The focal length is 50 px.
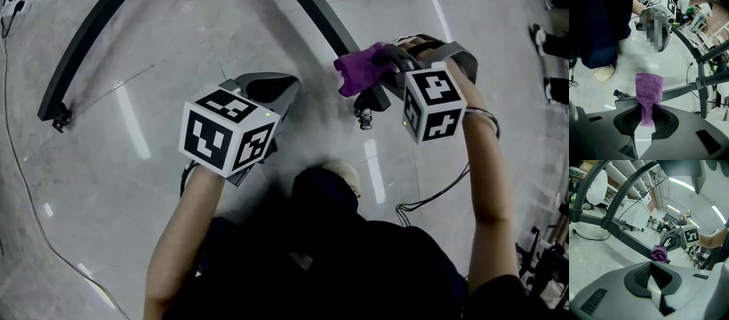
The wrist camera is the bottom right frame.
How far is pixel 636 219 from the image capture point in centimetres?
61.9

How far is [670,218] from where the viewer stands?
477.8 centimetres

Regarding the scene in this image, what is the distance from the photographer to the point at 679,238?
0.199 m

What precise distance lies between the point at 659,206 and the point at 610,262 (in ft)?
19.202

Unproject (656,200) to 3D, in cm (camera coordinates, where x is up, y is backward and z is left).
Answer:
(361.2, -349.2, -63.4)

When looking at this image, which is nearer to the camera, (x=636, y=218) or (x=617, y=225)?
(x=617, y=225)

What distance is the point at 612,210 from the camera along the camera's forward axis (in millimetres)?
183

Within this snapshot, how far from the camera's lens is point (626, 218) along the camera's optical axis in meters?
0.617

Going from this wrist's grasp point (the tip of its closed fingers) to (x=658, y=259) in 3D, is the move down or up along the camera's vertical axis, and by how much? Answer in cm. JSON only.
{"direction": "down", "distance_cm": 4.1}

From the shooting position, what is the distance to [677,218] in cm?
456.5

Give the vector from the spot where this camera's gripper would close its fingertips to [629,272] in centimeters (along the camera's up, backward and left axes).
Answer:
(0.3, 5.5, 3.7)

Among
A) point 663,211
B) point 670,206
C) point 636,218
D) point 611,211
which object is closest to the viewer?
point 611,211

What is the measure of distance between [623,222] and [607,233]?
19.1cm

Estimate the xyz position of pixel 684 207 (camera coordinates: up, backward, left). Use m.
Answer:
(2.598, -2.809, -2.893)

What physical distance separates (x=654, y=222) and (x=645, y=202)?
151.3cm

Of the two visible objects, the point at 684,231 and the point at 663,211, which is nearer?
the point at 684,231

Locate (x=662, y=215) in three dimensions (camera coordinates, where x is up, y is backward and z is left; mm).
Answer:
(2773, -4757, -1515)

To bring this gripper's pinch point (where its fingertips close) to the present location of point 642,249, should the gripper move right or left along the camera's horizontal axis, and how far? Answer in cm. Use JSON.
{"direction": "left", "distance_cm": 4.1}

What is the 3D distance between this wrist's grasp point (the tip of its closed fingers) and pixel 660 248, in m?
0.110

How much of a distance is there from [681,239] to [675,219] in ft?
18.930

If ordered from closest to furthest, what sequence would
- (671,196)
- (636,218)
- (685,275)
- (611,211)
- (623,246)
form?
(685,275) < (611,211) < (623,246) < (636,218) < (671,196)

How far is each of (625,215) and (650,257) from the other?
68.7 centimetres

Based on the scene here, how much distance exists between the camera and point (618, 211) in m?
0.658

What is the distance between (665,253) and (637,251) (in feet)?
0.441

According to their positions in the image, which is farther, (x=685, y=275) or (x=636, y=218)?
(x=636, y=218)

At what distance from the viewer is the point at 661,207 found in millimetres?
4467

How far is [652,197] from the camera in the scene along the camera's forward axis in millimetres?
2774
